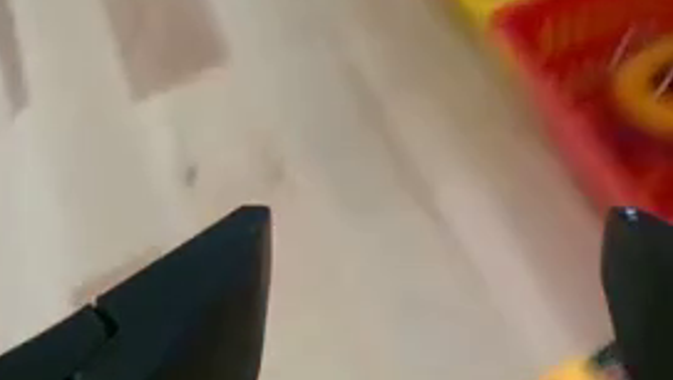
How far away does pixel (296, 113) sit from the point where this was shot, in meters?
Depth: 0.322 meters.
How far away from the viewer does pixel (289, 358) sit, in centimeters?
26.6 centimeters, roughly.
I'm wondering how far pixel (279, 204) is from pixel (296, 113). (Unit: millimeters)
Approximately 43 millimeters.
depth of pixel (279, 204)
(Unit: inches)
Roughly 11.8 inches from the viewpoint.
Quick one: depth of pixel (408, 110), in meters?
Close to 0.310 meters.
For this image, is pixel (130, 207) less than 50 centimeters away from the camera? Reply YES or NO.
YES
